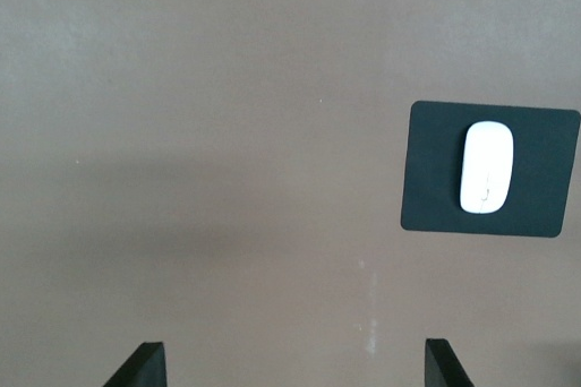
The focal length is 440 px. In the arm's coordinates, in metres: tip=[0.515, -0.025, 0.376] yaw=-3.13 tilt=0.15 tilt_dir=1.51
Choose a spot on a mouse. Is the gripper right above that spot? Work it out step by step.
Mouse: at (488, 138)
Where the gripper would land: (319, 160)
Error right in the picture ~ 0.200 m
Error up in the picture ~ 0.026 m
Picture right, in the arm's axes = (cos(yaw), sin(yaw)) = (cos(-3.13), sin(-3.13)) = (-1.000, -0.012)
Picture up, in the arm's axes = (-sin(yaw), cos(yaw)) = (0.012, -1.000)
Move = error right * picture right + error up * picture up = 0.200 * (-1.000, -0.012) + 0.026 * (0.012, -1.000) = (-0.200, -0.028) m
New position = tip + move = (0.515, -0.025) + (-0.200, -0.028) = (0.315, -0.053) m
Distance to move = sqrt((-0.200)**2 + (-0.028)**2) = 0.202 m
Lined up (within 0.02 m)? 0.202 >= 0.02, so no
